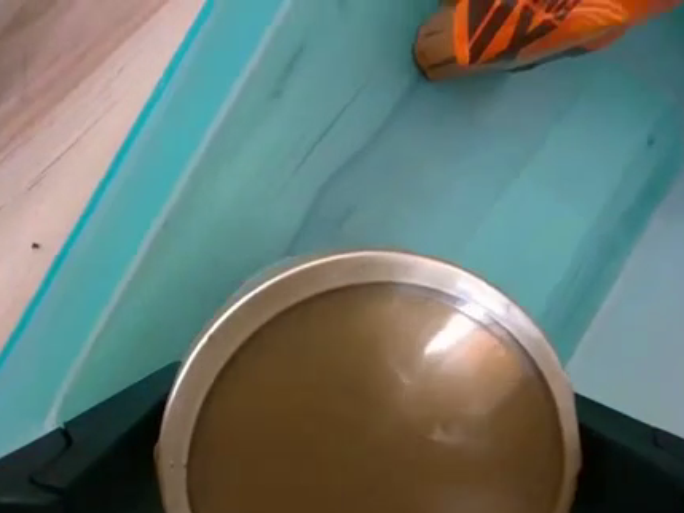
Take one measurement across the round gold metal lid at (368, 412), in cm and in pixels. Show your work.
Actual size ≈ 6.0 cm
Opposite edges: (168, 412), (571, 412)
Apparent size = 571 - 168 = 403 px
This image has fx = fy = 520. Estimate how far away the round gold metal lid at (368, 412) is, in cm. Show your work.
Distance from the camera = focal length × actual size / apparent size = 520 × 6.0 / 403 = 7.7 cm
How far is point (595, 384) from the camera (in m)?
0.213
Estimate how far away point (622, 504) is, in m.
0.068
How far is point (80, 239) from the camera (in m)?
0.181
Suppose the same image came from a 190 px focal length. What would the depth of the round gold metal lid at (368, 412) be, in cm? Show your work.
Distance from the camera = focal length × actual size / apparent size = 190 × 6.0 / 403 = 2.8 cm
